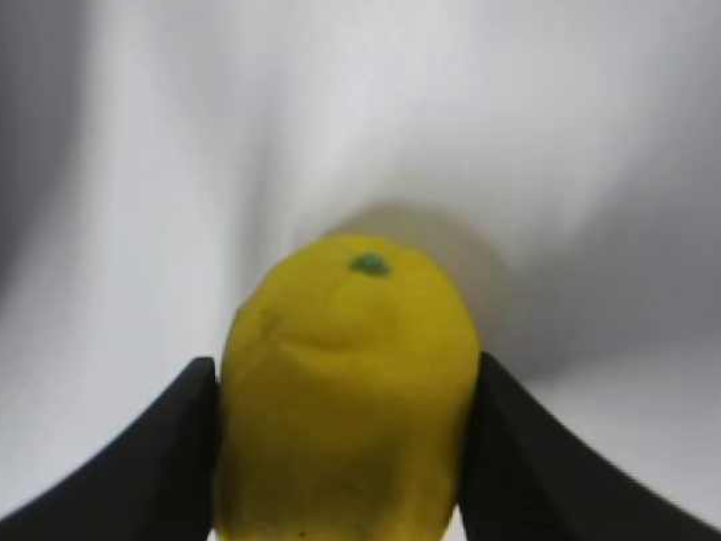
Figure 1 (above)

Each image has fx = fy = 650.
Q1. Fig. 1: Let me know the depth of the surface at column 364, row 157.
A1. About 12.2 centimetres

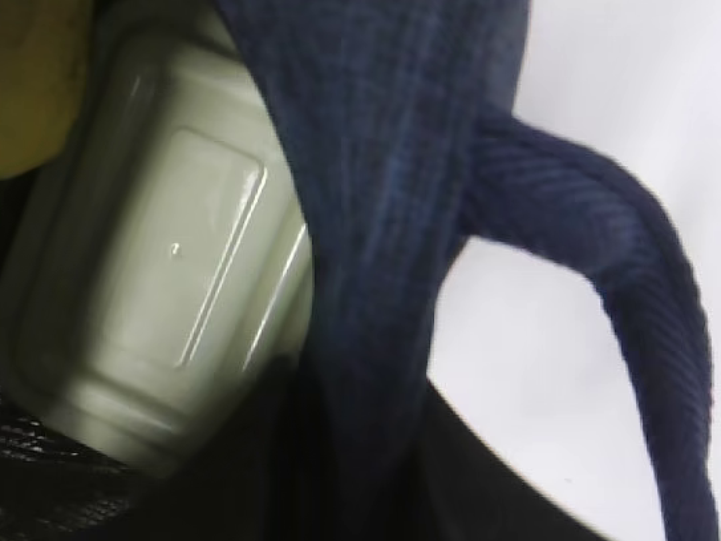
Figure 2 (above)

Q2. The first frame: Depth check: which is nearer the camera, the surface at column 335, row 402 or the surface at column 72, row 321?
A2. The surface at column 335, row 402

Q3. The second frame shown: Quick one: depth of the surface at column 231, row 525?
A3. About 6.9 centimetres

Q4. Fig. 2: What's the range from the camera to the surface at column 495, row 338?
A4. About 27.1 centimetres

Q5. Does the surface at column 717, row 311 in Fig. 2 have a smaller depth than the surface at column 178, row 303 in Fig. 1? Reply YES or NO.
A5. NO

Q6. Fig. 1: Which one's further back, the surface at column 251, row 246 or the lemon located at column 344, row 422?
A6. The surface at column 251, row 246

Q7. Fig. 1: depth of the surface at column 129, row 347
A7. About 16.0 centimetres

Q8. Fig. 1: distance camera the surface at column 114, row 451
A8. About 8.5 centimetres

